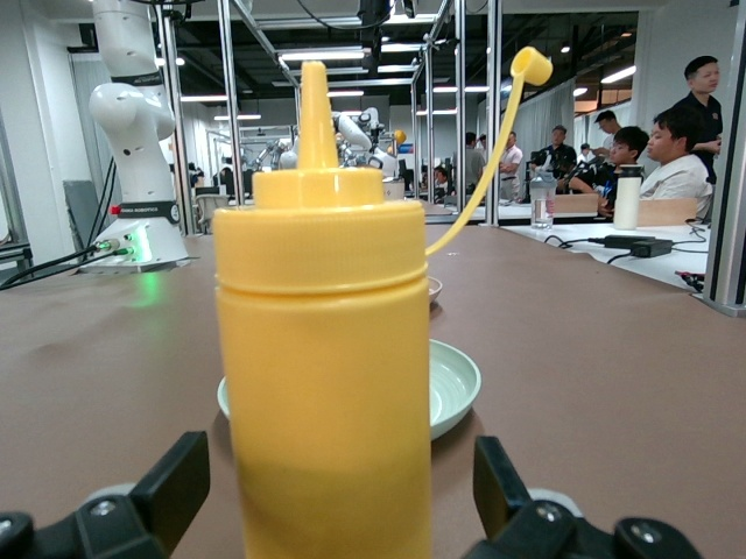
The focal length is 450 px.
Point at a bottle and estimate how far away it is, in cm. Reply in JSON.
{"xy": [324, 319], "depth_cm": 10.7}
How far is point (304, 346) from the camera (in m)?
0.108
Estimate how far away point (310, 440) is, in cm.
11.4
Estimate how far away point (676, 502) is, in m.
0.237
